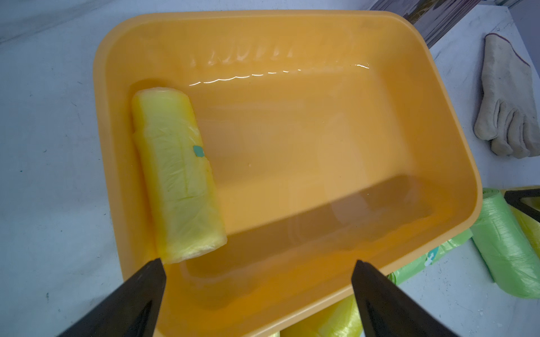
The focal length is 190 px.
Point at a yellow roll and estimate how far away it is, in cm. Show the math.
Position in the image: (188, 222)
Endpoints: (157, 88), (194, 256)
Size in the image = √((194 - 157)² + (256 - 88)²) = 172 px
Real size ≈ 13.6 cm
Depth = focal length · real size / size in the image = 190 · 13.6 / 172 = 15.0 cm
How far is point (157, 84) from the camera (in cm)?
19.9
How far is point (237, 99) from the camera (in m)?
0.23
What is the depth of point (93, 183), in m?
0.18
